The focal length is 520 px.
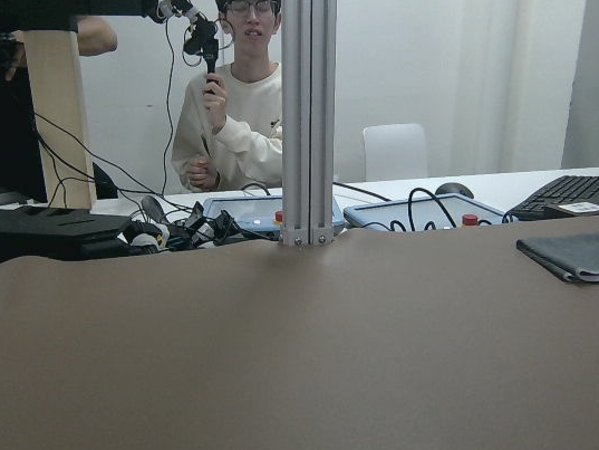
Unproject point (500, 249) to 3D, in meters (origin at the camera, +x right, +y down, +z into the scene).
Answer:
(0.265, 0.032, 0.687)

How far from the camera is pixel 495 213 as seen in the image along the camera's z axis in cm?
107.5

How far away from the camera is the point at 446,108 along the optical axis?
280.4 centimetres

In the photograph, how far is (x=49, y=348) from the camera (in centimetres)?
46.0

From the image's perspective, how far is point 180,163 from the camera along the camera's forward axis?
5.600 feet

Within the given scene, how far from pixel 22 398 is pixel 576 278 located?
56.3 cm

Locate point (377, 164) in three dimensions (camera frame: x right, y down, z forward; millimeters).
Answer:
(342, -264, 2268)

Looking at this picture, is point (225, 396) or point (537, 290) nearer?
point (225, 396)

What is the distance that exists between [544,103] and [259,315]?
226.6 centimetres

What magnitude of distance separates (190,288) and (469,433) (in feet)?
1.071

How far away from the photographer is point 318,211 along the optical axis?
0.677m

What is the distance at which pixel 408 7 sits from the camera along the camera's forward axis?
260.2cm

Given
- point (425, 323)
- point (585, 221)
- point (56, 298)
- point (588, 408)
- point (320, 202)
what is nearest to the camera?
point (588, 408)

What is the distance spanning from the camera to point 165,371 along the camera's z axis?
16.84 inches

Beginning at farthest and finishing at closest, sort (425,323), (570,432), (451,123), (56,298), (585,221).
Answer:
(451,123) → (585,221) → (56,298) → (425,323) → (570,432)

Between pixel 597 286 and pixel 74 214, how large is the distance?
69.3 centimetres

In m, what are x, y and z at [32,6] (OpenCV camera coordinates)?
(-0.557, -0.457, 1.069)

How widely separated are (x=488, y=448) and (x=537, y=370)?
0.371 feet

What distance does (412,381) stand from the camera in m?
0.414

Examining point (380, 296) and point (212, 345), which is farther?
point (380, 296)

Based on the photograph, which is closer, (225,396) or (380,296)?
(225,396)

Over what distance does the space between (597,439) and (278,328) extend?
0.870ft

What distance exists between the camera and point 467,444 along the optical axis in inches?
13.70
